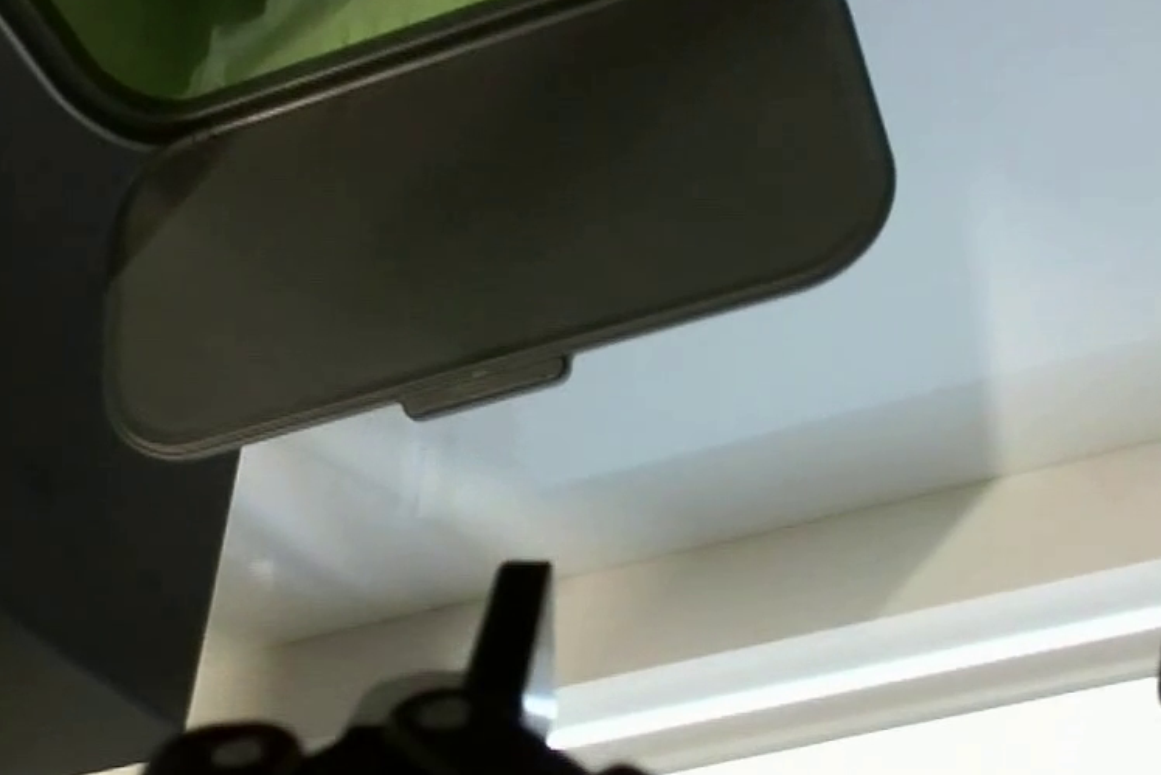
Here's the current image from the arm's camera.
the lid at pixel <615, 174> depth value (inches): 12.2
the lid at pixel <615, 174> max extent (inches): 9.1
